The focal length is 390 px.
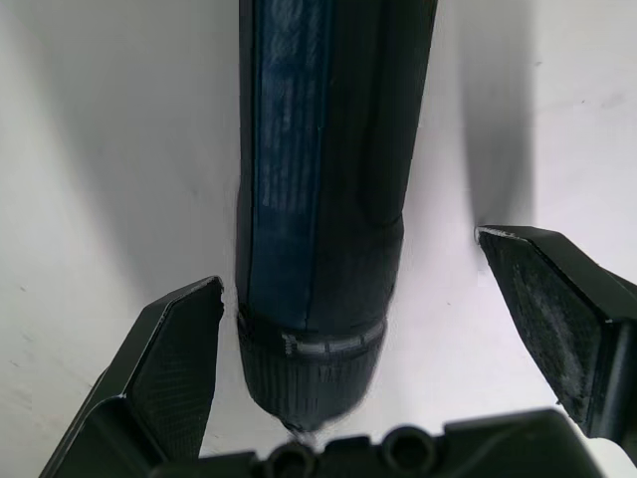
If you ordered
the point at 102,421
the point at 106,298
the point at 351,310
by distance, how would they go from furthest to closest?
the point at 106,298
the point at 351,310
the point at 102,421

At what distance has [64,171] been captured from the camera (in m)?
0.111

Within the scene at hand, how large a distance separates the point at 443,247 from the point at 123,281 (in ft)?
0.327

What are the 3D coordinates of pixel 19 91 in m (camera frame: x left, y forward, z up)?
(0.081, 0.104, 0.039)

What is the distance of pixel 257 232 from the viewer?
7.7cm

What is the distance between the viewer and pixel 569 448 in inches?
1.86

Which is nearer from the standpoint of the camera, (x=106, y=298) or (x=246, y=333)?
(x=246, y=333)

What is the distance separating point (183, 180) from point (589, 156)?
0.104 metres

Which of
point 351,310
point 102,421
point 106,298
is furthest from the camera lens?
point 106,298

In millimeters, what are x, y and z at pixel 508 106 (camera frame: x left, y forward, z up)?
(-45, 92, 31)

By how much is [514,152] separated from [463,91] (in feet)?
0.067

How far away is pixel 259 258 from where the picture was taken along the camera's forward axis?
79 mm

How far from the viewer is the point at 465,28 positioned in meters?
0.085

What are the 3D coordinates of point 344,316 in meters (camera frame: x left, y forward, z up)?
(-0.006, 0.084, -0.017)

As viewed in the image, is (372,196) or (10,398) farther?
(10,398)

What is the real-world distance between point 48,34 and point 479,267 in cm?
12.7

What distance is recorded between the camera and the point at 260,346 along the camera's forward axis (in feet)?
0.285

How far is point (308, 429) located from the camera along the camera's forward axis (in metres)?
0.097

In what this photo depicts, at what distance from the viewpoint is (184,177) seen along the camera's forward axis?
105 millimetres

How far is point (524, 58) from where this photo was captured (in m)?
0.087

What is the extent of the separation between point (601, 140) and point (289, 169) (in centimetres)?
7.8

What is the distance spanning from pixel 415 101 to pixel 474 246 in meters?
0.047

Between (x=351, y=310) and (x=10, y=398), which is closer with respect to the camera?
(x=351, y=310)
